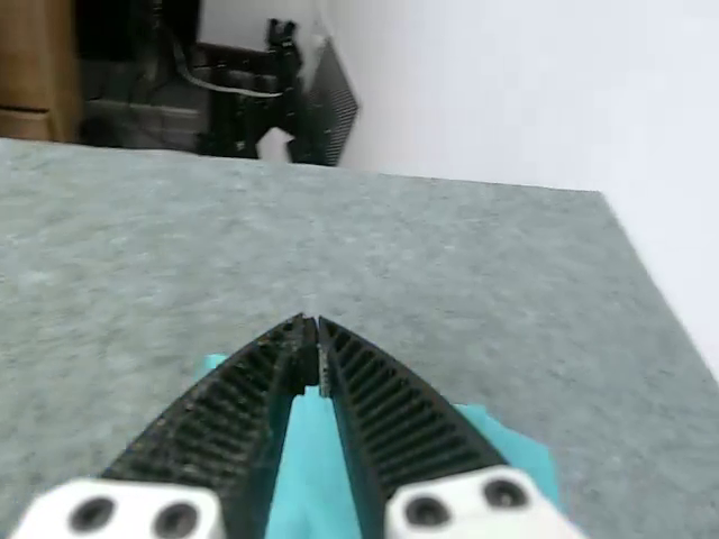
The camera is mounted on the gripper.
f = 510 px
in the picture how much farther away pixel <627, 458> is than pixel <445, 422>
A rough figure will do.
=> 22cm
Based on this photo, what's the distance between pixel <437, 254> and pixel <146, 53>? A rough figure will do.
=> 105cm
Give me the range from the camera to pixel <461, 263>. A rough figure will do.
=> 38cm
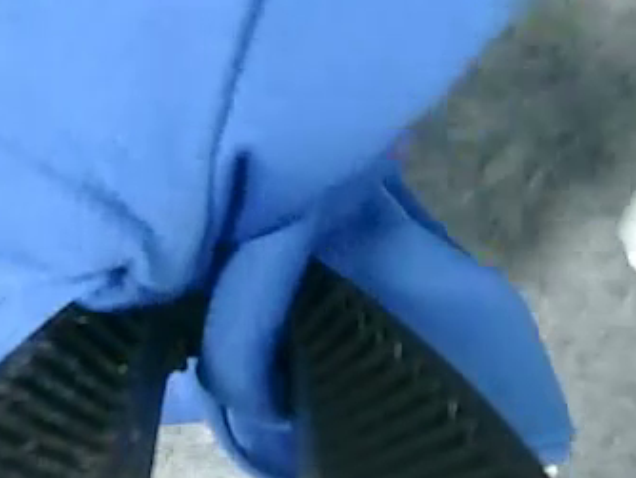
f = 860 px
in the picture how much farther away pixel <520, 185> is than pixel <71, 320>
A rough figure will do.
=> 12cm
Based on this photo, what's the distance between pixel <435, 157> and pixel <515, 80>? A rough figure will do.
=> 3cm
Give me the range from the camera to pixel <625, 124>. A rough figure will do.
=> 23cm
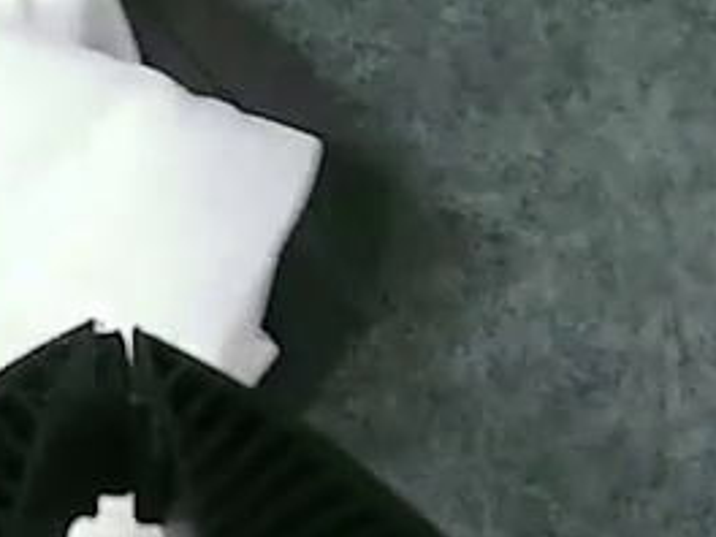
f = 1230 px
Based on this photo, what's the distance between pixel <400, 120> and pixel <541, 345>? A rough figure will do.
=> 5cm
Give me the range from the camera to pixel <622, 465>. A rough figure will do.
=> 24cm
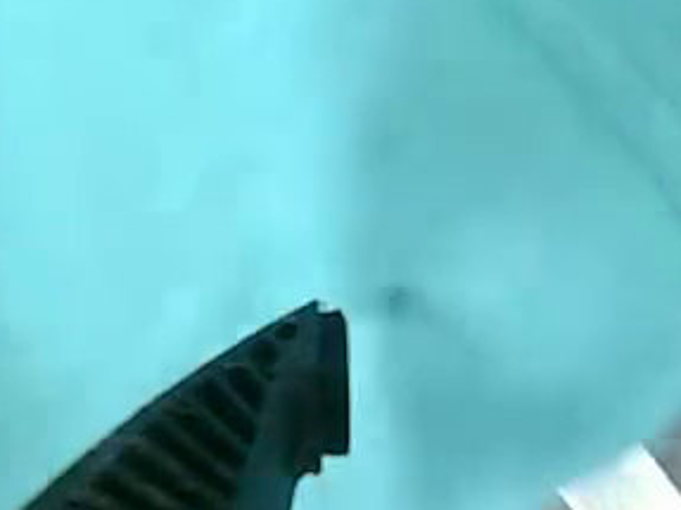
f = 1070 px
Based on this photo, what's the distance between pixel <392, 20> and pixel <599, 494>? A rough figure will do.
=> 8cm
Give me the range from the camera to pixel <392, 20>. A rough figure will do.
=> 13cm
